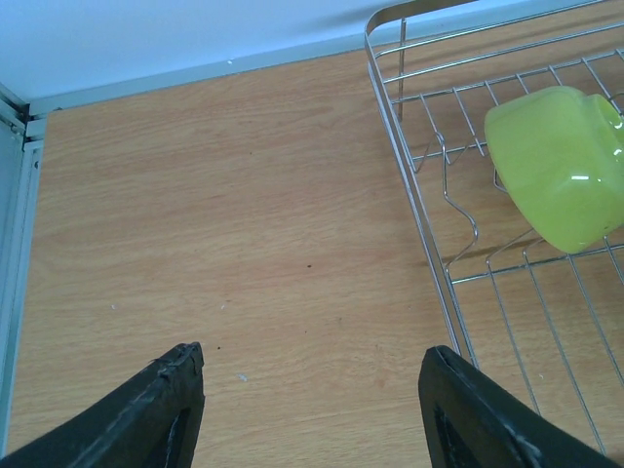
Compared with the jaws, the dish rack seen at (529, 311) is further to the right in the image.
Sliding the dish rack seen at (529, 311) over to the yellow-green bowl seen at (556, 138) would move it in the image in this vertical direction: up.
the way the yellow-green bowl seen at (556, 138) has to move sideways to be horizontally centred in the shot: left.
